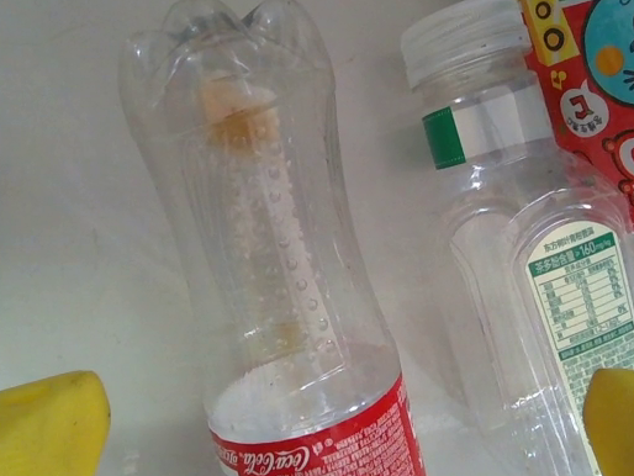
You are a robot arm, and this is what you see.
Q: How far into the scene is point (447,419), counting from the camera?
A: Approx. 19.8 cm
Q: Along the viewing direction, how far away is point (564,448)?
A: Approx. 14.7 cm
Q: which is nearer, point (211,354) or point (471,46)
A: Point (471,46)
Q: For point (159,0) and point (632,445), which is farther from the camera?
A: Point (159,0)
